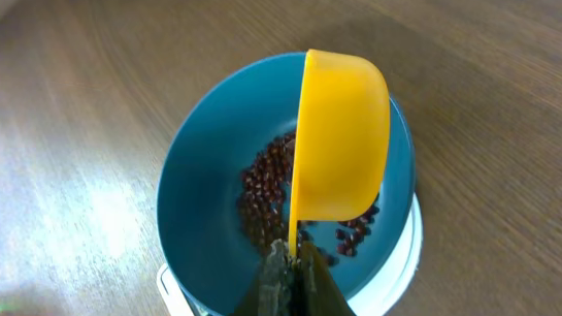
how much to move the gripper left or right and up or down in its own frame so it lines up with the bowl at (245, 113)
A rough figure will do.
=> 42 mm to the left, 24 mm down
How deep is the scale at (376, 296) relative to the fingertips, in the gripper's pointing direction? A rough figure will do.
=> 80 mm
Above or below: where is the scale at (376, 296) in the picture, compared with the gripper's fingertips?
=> Below
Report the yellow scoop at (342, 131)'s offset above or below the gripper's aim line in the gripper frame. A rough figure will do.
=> 30 mm up
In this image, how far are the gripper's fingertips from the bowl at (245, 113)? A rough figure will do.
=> 185 mm
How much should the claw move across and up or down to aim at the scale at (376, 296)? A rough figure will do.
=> 51 mm to the right, 112 mm down
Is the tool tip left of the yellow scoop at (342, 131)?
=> Yes
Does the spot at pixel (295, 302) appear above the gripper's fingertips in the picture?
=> No
